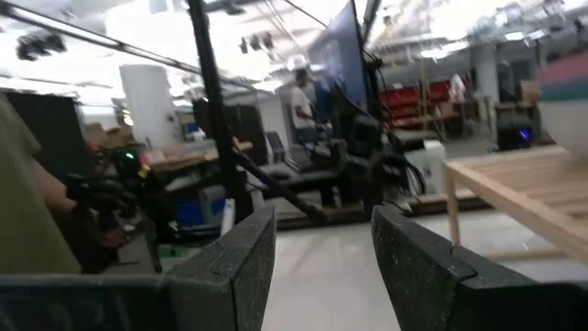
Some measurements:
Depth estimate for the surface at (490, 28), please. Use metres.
It's about 4.251 metres away.
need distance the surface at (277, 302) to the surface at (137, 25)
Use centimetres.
They're about 395.7 centimetres apart.
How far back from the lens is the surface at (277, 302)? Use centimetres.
Somewhere near 48.0 centimetres.
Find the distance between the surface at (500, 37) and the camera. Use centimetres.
Somewhere near 426.8 centimetres.
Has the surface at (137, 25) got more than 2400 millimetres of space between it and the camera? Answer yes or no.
yes
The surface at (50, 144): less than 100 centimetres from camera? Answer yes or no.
no
